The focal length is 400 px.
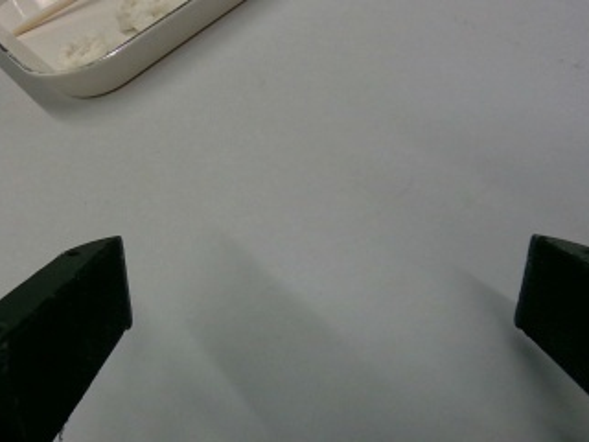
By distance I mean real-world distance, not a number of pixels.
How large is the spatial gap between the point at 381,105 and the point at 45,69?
162 mm

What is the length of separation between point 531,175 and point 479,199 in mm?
19

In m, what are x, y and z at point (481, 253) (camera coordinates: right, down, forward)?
(0.052, 0.009, 0.113)

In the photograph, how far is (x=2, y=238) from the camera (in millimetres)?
140

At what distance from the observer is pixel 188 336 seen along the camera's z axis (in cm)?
11.1

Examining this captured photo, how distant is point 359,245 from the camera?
0.119 m

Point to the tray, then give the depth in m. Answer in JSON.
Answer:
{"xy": [124, 78], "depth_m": 0.175}

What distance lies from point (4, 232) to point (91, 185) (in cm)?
3.5

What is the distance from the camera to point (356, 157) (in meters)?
0.137

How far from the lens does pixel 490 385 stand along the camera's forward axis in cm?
9.5

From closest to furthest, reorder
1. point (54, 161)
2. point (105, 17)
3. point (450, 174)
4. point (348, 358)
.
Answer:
1. point (348, 358)
2. point (450, 174)
3. point (54, 161)
4. point (105, 17)

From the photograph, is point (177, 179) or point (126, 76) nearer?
point (177, 179)

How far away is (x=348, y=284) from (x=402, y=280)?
1.5 centimetres

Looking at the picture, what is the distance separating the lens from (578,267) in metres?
0.072

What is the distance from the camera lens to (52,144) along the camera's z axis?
0.163m

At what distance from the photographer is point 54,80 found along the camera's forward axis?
16.2cm

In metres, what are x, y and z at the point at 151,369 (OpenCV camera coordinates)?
(-0.039, 0.040, 0.107)

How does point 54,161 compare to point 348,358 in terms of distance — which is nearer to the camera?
point 348,358
